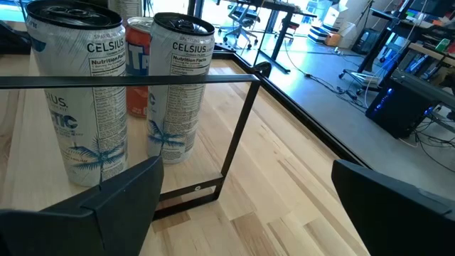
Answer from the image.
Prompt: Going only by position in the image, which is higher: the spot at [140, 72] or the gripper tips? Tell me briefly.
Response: The spot at [140, 72] is higher in the image.

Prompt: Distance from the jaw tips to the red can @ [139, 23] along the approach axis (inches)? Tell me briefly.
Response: Around 8.3 inches forward.

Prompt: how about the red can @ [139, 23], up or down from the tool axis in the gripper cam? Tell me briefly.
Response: Up from the camera's view.

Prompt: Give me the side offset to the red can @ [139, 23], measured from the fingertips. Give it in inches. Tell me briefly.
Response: 4.8 inches to the left.

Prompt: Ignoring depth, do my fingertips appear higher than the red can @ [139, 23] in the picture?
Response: No.

